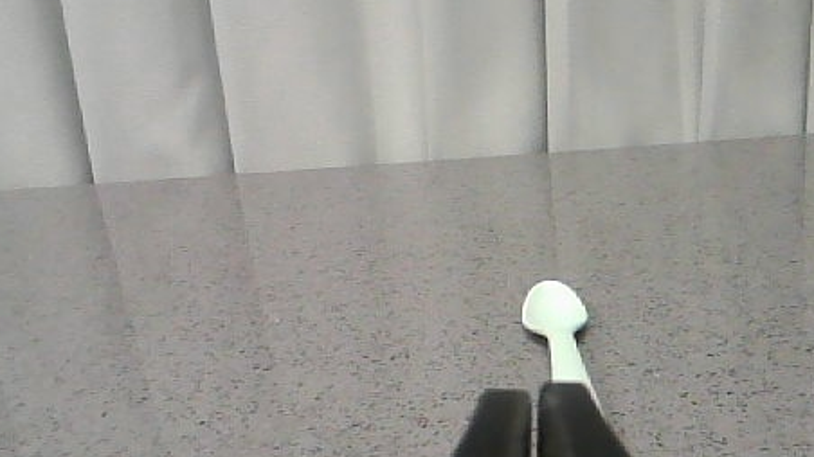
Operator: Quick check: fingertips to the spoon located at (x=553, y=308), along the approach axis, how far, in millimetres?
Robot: Around 299 millimetres to go.
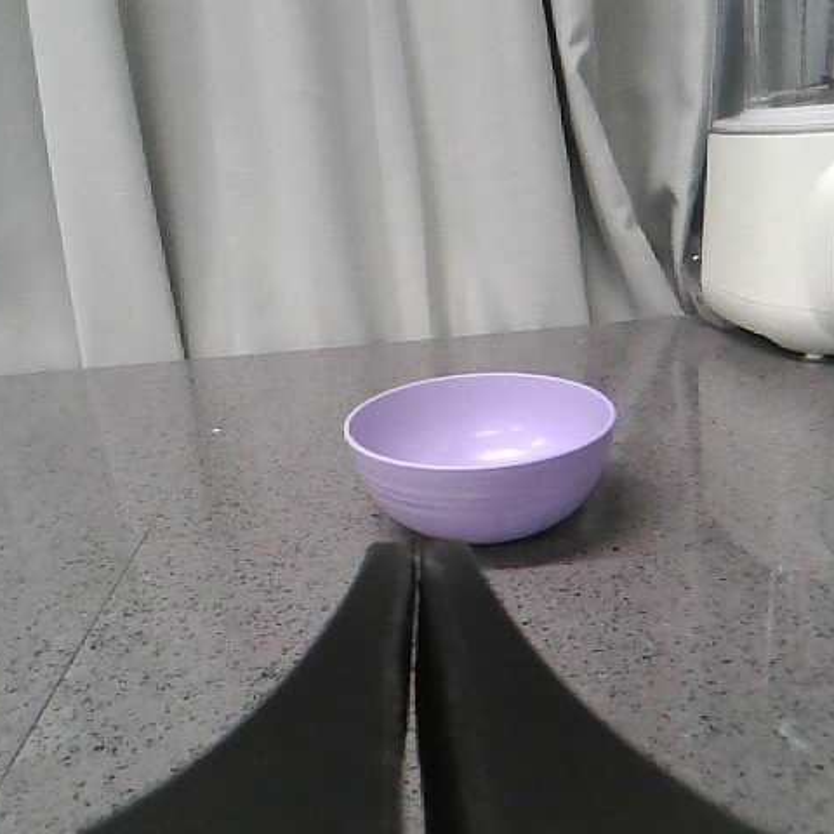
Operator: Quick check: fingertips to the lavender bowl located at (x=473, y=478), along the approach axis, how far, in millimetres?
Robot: Around 226 millimetres to go.
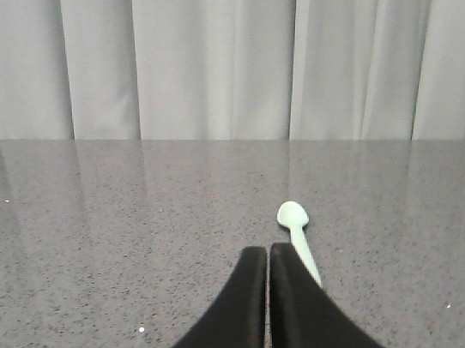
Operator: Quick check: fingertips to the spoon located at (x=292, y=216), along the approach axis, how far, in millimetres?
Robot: Around 293 millimetres to go.
